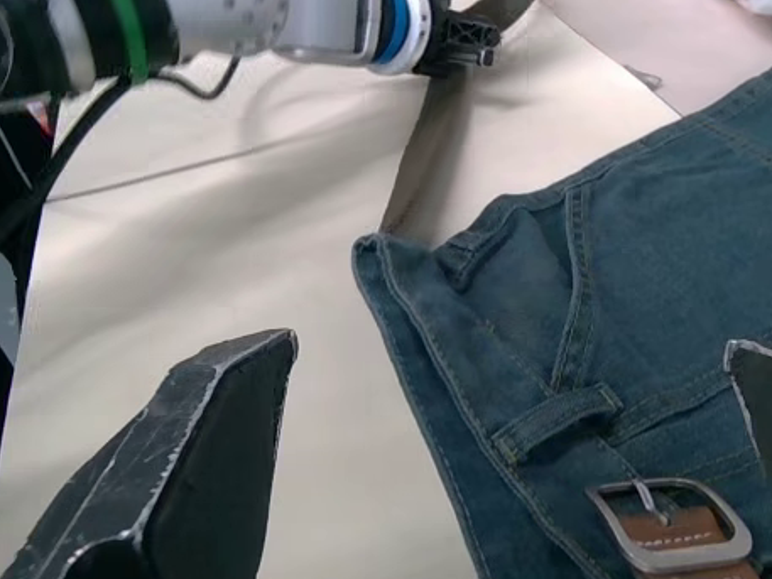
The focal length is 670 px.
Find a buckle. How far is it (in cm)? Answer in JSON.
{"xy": [681, 559], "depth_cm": 18.1}
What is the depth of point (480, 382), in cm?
25.5
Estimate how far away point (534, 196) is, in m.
0.34
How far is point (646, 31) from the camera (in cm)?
48.9
